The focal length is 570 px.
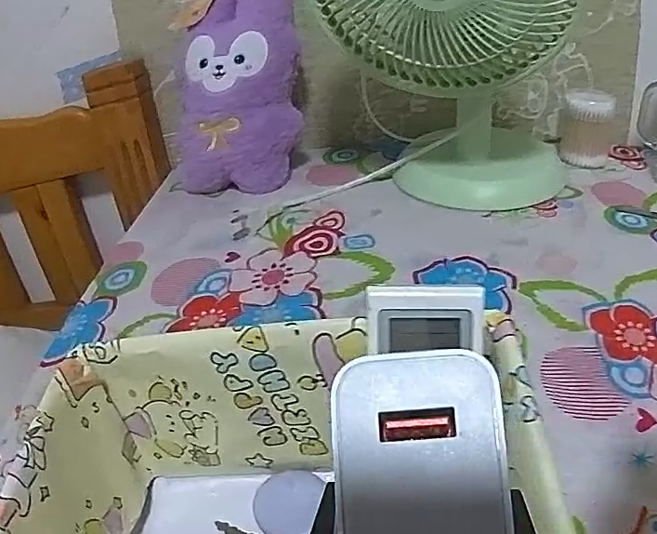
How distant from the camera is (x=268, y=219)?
53.1 cm

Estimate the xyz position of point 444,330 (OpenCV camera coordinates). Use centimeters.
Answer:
(4.3, 2.3, 20.7)

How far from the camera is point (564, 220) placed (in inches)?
18.59

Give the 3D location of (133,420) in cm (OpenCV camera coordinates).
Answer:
(-9.6, 7.1, 25.9)

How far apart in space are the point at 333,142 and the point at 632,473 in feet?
1.668

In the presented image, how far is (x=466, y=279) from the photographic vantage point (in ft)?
1.329

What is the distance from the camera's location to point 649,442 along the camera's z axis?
0.265m

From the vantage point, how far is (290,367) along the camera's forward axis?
0.783 feet

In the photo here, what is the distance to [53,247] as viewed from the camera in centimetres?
74.2

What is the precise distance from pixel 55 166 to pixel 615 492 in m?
0.693

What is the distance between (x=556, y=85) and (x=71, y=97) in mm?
584

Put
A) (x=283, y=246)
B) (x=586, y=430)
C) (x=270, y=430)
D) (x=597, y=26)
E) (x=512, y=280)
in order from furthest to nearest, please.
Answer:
(x=597, y=26)
(x=283, y=246)
(x=512, y=280)
(x=586, y=430)
(x=270, y=430)

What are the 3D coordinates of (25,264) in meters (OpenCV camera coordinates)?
(-0.462, -0.019, 0.785)

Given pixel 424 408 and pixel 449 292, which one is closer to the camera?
pixel 424 408

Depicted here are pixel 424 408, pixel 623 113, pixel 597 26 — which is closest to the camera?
pixel 424 408

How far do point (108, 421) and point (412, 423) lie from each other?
0.667ft

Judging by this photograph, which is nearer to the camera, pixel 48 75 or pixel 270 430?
pixel 270 430

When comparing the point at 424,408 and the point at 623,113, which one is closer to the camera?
the point at 424,408

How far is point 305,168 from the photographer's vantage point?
62.0 centimetres

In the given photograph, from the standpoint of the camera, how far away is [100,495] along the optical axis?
0.231 m

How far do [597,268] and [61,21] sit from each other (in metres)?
0.648

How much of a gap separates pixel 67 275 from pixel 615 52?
0.767 metres

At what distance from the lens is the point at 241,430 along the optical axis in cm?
25.4
